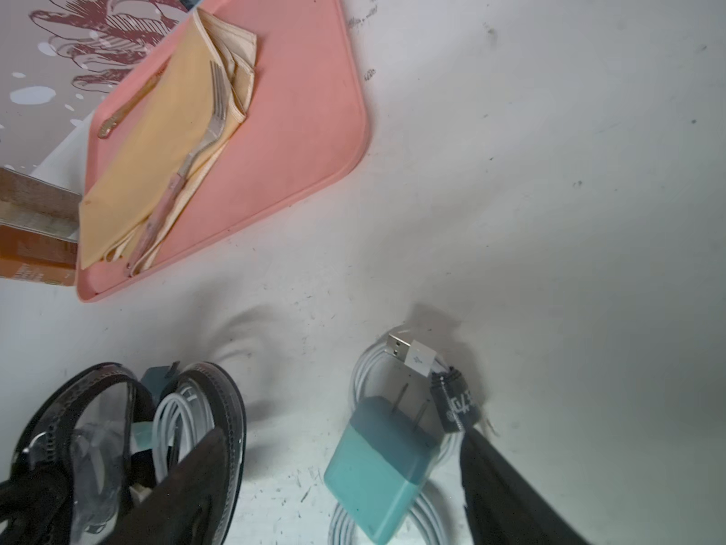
<question>Any idea how far the surface at <137, 309> is from the adapter at <381, 463>, in millimetres? Answer in JSON.</question>
<answer>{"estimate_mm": 292}</answer>
<question>Order the surface at <118, 44> and the surface at <597, 479> by distance to the camera: which is closest? Answer in JSON.</question>
<answer>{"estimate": "surface at <597, 479>"}</answer>
<question>How far is the adapter at <381, 463> from me, looking through this camera, in millimetres? Answer in JSON.</question>
<answer>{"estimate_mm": 143}</answer>
<question>Which is the more distant of the pink tray at <334, 141> and the open case at <216, 391>? Answer in JSON.</question>
<answer>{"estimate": "pink tray"}</answer>
<question>Work out how far the surface at <137, 309> is from the camera's viewpoint. (Unit: millimetres) Answer in JSON.</question>
<answer>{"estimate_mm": 300}</answer>
<question>Estimate the camera's range to the surface at <142, 345>. (Unit: millimetres) Answer in JSON.</question>
<answer>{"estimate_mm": 286}</answer>
<question>which one closer to camera, the surface at <195, 141> or the surface at <489, 306>? Answer in JSON.</question>
<answer>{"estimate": "surface at <489, 306>"}</answer>
